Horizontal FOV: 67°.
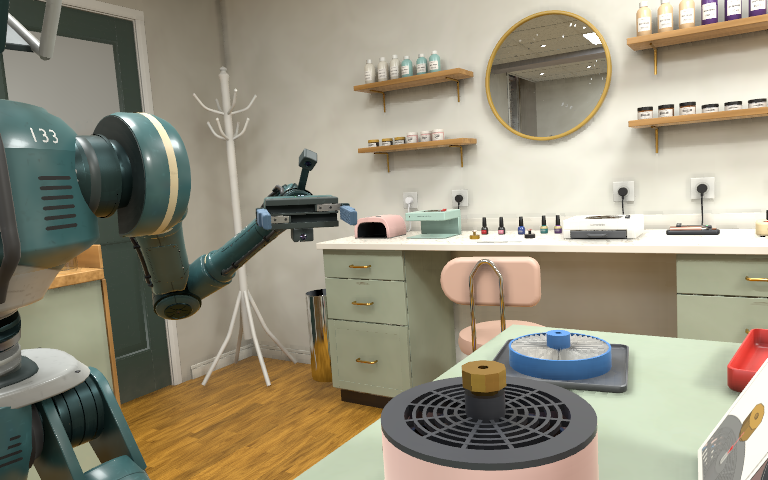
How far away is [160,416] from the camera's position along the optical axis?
9.243ft

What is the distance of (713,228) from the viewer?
2091mm

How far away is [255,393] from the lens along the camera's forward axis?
3.05m

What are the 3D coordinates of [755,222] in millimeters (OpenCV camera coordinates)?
(1301, -61, 2023)

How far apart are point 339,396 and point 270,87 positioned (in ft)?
5.93

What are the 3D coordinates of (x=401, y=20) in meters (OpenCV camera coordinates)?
(0.087, -1.095, 2.882)

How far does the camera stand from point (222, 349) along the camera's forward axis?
3.23m

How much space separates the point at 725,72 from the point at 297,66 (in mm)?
2113

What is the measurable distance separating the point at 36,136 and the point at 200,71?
2.93 metres

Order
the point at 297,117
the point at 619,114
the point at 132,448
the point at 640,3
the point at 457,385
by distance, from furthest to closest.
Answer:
1. the point at 297,117
2. the point at 619,114
3. the point at 640,3
4. the point at 132,448
5. the point at 457,385

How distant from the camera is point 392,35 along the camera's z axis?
9.578 feet

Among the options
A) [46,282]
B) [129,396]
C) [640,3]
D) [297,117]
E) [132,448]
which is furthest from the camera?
[297,117]

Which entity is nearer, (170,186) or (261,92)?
(170,186)

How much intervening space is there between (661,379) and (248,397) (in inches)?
101.14

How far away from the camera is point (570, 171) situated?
2533mm

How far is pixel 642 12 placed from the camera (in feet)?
7.27

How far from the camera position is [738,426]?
1.567ft

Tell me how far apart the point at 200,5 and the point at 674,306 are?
2.99 metres

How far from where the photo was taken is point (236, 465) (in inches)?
89.28

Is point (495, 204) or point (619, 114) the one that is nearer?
point (619, 114)

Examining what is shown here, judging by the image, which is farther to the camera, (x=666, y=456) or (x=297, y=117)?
(x=297, y=117)

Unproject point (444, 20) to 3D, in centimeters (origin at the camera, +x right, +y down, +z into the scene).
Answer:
(28.9, -104.9, 276.0)

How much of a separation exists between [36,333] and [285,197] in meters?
0.85
